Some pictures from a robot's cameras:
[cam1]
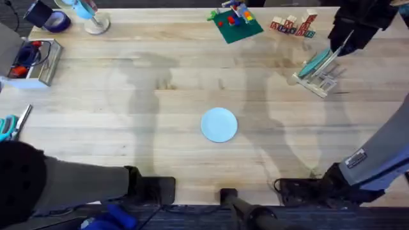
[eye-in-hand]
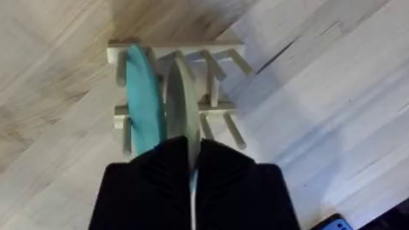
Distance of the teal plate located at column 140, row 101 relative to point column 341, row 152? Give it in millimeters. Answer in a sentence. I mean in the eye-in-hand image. The real-world distance between point column 341, row 152 and the teal plate located at column 140, row 101 is approximately 290 mm.
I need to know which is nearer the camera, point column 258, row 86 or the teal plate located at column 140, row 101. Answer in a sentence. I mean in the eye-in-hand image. Between point column 258, row 86 and the teal plate located at column 140, row 101, the one that comes first in depth is the teal plate located at column 140, row 101.
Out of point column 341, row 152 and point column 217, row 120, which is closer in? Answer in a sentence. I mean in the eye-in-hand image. Of point column 217, row 120 and point column 341, row 152, the one nearer the lens is point column 217, row 120.
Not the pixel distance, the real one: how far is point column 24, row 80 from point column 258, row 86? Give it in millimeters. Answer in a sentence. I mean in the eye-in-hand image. Point column 24, row 80 and point column 258, row 86 sit about 229 mm from each other.
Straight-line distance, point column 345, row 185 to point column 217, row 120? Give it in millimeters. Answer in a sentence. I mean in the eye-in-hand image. The estimated distance from point column 217, row 120 to point column 345, row 185 is 230 mm.
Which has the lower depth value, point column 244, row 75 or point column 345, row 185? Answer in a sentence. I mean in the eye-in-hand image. Of point column 244, row 75 and point column 345, row 185, the one in front from the camera's view is point column 244, row 75.
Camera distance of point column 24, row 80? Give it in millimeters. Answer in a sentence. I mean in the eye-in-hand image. Looking through the camera, point column 24, row 80 is about 279 mm away.
